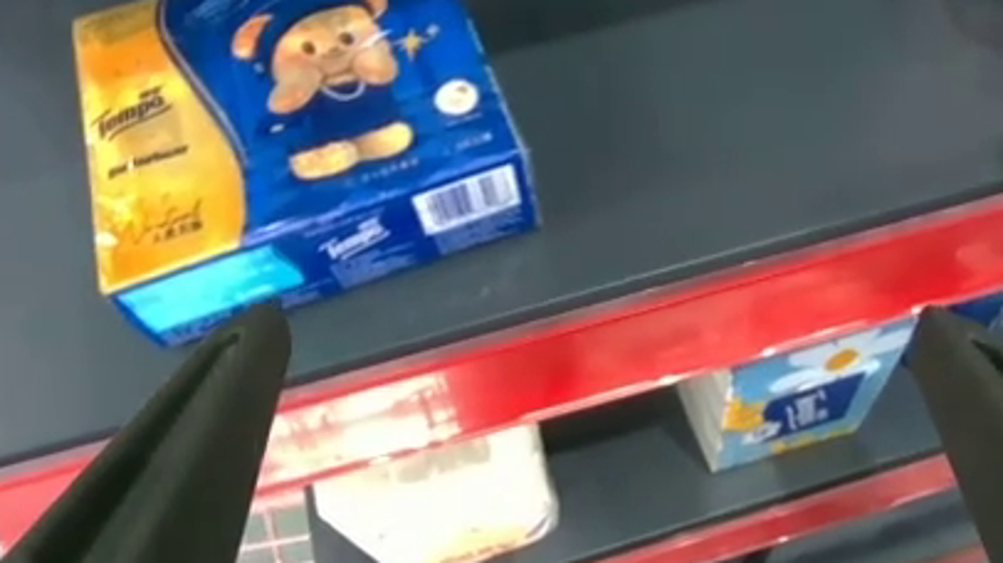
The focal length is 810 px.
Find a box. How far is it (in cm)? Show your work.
Position in the image: (307, 151)
Endpoints: (93, 192), (489, 67)
Apparent span = √((489 − 93)² + (192 − 67)²) = 415 px
Actual span ≈ 15.5 cm
Distance from the camera = focal length × actual span ÷ apparent span = 810 × 15.5 ÷ 415 = 30.3 cm
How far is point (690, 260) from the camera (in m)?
0.319
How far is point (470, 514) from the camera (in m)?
0.613
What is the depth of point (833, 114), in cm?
34.2
